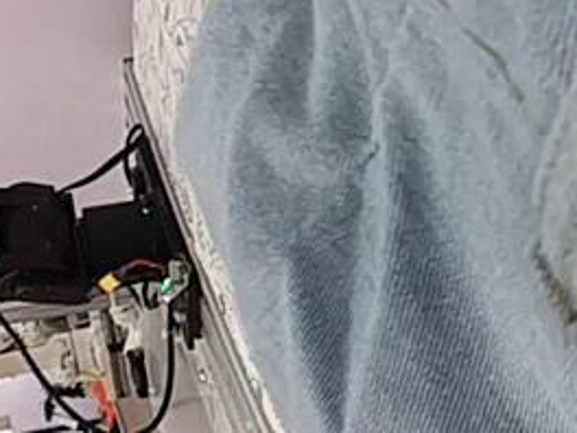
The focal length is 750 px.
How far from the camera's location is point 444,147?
0.116 meters

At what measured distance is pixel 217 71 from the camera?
0.564ft

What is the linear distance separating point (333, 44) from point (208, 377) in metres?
0.419

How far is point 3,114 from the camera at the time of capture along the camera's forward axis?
0.731 meters

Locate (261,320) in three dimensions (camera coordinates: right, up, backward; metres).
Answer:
(-0.006, -0.024, -0.170)

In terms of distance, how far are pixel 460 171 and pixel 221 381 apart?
0.421 meters

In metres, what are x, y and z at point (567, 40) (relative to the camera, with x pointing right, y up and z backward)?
(0.027, 0.017, -0.068)

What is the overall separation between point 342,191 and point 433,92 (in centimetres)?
3.9

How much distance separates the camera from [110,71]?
73.9 cm

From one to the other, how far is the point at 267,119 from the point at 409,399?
0.065 metres

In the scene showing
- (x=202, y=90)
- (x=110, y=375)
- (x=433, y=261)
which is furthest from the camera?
(x=110, y=375)

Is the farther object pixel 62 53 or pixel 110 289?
pixel 62 53

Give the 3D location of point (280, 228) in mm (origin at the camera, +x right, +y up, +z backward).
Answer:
(-2, -3, -158)

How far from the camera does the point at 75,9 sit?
2.241ft

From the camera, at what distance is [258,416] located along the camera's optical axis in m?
0.424

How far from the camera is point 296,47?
154mm

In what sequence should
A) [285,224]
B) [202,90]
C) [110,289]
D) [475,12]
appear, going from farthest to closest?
[110,289]
[202,90]
[285,224]
[475,12]

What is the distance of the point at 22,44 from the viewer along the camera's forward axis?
2.263 feet

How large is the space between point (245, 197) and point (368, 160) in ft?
0.112

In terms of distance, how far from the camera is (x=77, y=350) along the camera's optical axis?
4.882 ft

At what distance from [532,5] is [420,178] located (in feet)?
0.181

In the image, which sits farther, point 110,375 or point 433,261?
point 110,375

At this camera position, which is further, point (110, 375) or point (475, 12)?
point (110, 375)
